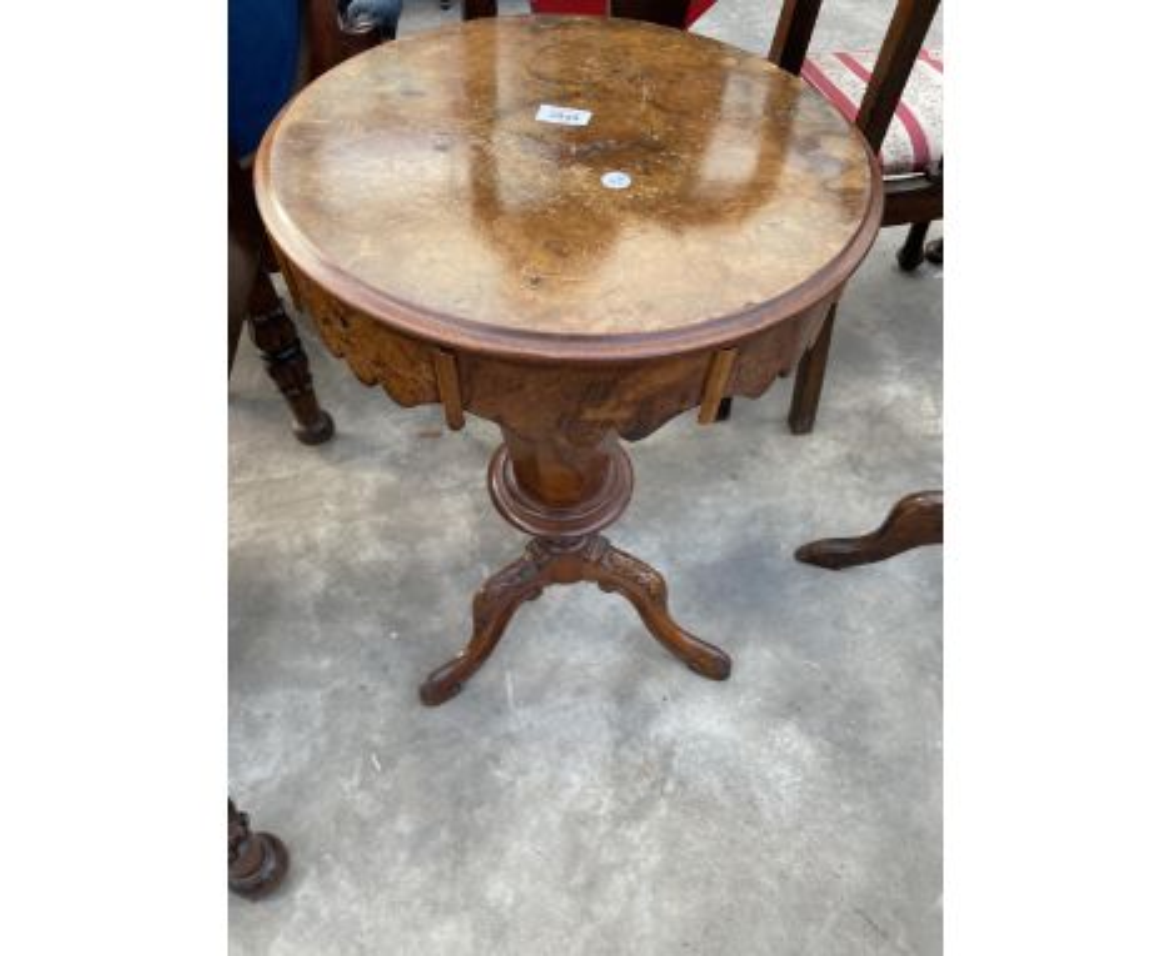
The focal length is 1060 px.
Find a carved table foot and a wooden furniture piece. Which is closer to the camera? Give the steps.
Carved table foot: pixel (569, 571), depth ≈ 110.5 cm
Wooden furniture piece: pixel (566, 259), depth ≈ 75.9 cm
Compare the depths: 75.9 < 110.5
Answer: wooden furniture piece
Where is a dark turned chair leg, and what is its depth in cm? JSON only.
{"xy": [286, 361], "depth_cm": 127.5}
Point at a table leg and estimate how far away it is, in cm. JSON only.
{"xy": [566, 551], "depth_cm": 109.0}
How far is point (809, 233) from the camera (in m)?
0.789
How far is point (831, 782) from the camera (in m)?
1.087
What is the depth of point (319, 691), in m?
1.135
